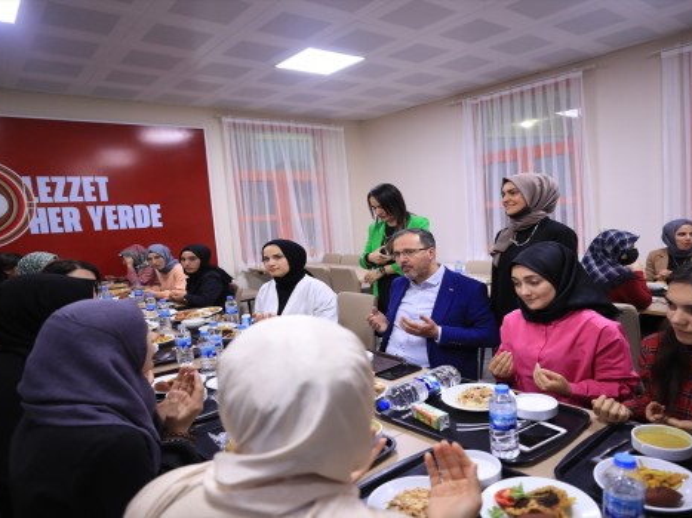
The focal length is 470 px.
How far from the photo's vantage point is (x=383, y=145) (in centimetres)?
766

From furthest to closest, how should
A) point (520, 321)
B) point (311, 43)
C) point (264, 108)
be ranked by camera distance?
point (264, 108) > point (311, 43) > point (520, 321)

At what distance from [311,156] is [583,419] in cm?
654

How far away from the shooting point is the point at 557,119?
531 centimetres

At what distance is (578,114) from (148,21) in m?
4.35

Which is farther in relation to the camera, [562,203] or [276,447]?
[562,203]

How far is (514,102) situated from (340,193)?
3102mm

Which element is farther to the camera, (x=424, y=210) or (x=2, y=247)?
(x=424, y=210)

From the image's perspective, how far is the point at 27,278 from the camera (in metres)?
1.76

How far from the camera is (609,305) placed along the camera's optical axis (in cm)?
189

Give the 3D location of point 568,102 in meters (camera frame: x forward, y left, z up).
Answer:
(5.22, -2.54, 1.79)

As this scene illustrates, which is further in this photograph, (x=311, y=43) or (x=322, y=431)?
(x=311, y=43)

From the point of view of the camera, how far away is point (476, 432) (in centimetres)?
140

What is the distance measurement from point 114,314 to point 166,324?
7.58ft

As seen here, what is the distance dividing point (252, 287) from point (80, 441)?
6.08 m

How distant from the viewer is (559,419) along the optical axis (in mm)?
1417

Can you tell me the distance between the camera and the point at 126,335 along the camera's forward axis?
4.24ft

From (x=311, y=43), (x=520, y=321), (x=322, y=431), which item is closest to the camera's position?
(x=322, y=431)

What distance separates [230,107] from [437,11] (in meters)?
3.71

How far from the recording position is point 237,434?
2.43 feet

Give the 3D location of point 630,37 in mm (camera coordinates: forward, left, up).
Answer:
(4421, -2780, 2166)

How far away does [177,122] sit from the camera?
6.46m

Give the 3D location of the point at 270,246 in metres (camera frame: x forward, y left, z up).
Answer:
(3.33, 0.52, 0.09)
